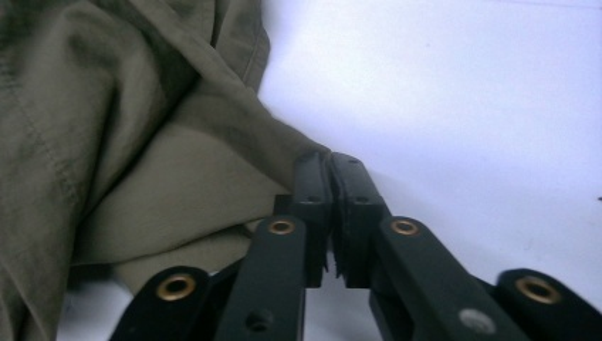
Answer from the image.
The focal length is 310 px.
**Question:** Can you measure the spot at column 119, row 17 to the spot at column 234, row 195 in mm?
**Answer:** 102

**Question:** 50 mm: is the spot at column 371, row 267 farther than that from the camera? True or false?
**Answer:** true

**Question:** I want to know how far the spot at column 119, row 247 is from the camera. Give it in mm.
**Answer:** 130

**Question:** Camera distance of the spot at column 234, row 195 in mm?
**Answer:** 138

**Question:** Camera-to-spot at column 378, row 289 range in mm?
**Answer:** 71

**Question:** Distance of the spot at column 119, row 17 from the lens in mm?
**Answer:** 147

